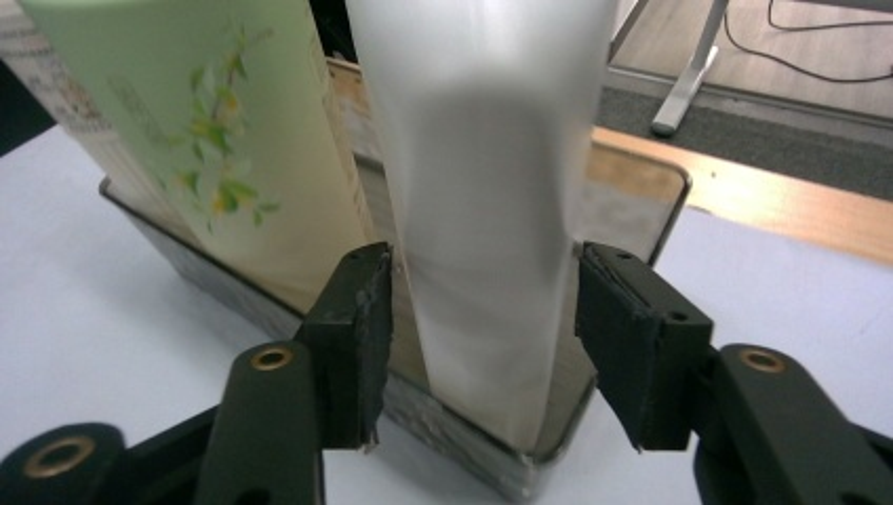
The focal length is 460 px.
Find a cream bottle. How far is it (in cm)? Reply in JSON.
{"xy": [199, 70], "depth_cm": 13.0}
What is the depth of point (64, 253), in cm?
31.8
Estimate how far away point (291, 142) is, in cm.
15.9
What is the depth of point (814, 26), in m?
1.59
